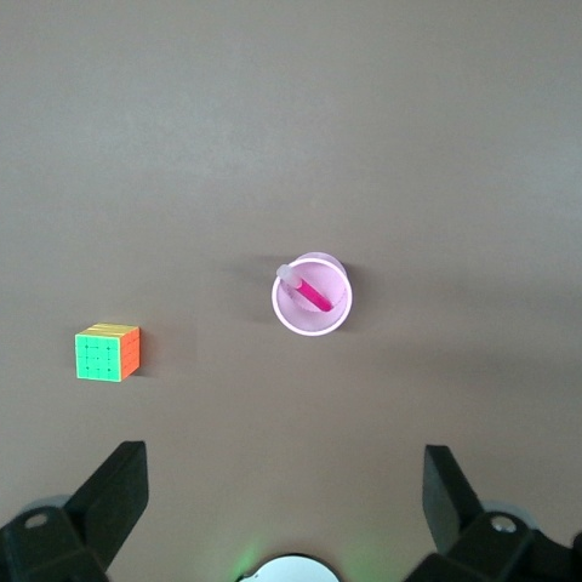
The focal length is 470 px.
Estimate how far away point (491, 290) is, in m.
0.611
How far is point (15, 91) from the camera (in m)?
0.600
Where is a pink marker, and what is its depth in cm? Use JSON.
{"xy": [285, 273], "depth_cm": 51.7}
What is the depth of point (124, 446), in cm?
14.7
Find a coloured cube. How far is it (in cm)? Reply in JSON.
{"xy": [108, 346], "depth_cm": 59.6}
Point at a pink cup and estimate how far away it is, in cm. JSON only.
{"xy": [294, 306], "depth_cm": 59.9}
